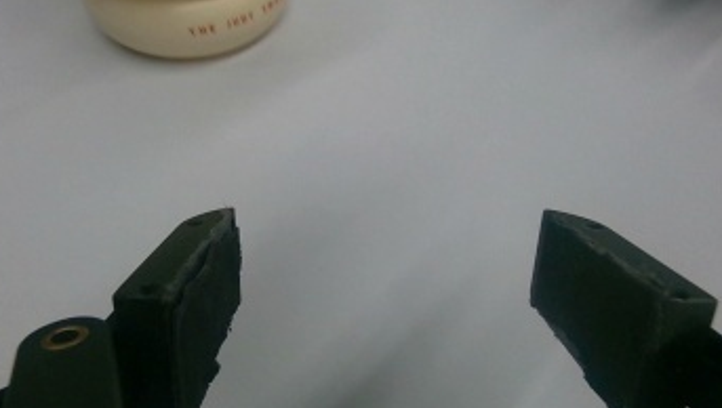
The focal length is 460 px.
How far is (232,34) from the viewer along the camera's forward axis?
0.714 feet

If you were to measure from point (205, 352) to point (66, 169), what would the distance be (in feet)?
0.498

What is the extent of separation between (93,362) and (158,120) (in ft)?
0.553

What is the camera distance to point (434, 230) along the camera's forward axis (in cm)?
18.6

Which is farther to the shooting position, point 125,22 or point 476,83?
point 476,83

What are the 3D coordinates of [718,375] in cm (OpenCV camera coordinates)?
(5.0, 2.4, 6.5)

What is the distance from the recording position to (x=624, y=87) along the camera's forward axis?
24.6 centimetres

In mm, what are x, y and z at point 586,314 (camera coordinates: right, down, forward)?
(40, 20, 82)

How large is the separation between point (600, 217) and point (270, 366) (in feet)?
0.485

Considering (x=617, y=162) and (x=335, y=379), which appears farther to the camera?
(x=617, y=162)

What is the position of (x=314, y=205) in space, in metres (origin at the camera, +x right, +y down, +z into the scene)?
(-0.019, 0.000, 0.188)

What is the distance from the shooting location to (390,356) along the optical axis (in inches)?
6.12

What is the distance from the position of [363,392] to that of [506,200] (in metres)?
0.101

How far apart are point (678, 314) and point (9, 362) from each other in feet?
0.591

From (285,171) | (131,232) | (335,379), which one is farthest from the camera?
(285,171)

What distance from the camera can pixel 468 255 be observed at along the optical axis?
18.0 centimetres

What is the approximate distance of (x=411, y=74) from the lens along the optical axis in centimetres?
23.8

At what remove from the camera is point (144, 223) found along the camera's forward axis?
0.577 feet

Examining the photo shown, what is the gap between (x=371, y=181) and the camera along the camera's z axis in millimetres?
197

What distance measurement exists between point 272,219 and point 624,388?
13.6 cm

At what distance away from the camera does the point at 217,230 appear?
0.088 meters

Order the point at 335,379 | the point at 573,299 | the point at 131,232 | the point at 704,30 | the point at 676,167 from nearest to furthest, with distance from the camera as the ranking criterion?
the point at 573,299
the point at 335,379
the point at 131,232
the point at 676,167
the point at 704,30

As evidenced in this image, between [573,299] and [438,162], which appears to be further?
[438,162]
